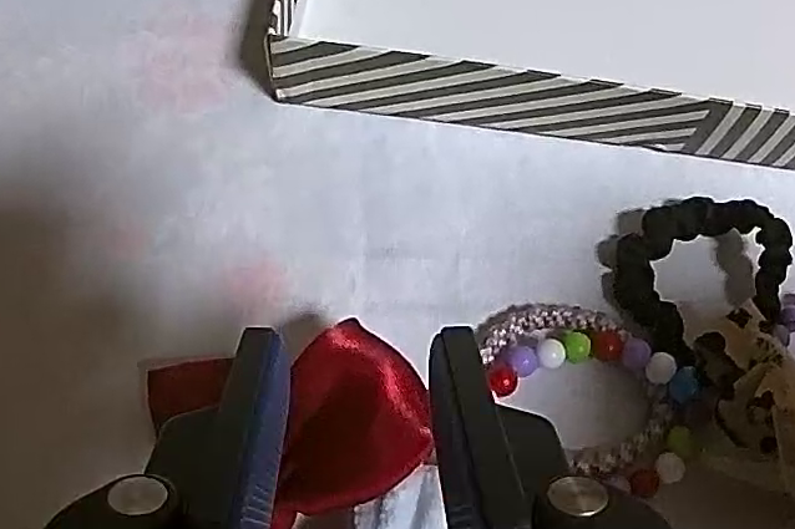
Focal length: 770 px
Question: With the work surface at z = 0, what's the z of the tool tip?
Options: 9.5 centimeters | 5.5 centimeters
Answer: 9.5 centimeters

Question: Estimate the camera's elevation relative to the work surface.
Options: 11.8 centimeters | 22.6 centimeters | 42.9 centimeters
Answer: 22.6 centimeters

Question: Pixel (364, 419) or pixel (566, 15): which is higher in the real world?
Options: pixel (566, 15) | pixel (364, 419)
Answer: pixel (364, 419)

